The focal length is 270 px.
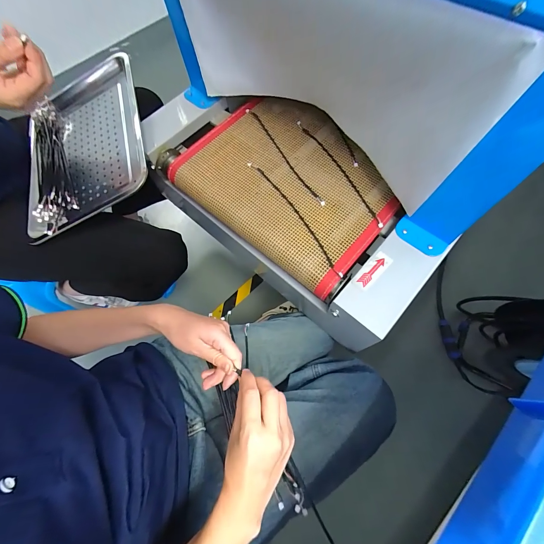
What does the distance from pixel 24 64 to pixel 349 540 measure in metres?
1.270

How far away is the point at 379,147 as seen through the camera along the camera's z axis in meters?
0.460

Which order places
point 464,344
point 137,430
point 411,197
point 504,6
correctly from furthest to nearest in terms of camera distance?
point 464,344 > point 411,197 > point 137,430 > point 504,6

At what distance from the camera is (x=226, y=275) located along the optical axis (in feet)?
3.621

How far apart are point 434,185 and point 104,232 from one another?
638 millimetres

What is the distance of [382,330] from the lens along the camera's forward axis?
0.383 m

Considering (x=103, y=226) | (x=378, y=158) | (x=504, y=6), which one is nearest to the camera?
(x=504, y=6)

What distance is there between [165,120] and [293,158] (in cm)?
29.6

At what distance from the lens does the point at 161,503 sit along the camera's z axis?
328 mm

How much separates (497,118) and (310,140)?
0.336 m

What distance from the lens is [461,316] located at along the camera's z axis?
3.051 feet

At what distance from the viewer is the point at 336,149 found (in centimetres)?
53.2

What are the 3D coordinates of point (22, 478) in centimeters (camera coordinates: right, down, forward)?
(-19.7, 16.3, 21.6)

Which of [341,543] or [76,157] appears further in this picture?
[341,543]

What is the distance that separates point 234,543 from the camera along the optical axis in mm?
250

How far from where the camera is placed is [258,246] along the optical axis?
0.493m

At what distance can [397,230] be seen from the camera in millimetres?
441

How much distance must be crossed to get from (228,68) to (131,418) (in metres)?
0.677

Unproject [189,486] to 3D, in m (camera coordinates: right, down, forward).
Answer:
(-0.105, 0.275, 0.350)

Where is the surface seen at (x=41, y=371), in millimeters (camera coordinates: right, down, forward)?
(-248, 107, 294)

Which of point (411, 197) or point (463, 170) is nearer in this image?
point (463, 170)

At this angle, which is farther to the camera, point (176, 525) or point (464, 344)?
point (464, 344)

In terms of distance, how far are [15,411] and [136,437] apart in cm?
12.6
